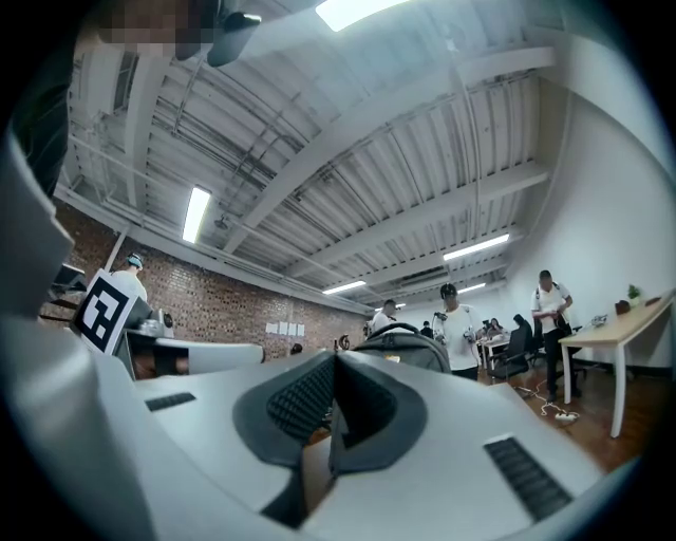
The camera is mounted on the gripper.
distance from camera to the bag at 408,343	0.33 meters
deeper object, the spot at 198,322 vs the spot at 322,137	the spot at 198,322
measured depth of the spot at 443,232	2.79 meters
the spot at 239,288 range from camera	3.31 meters
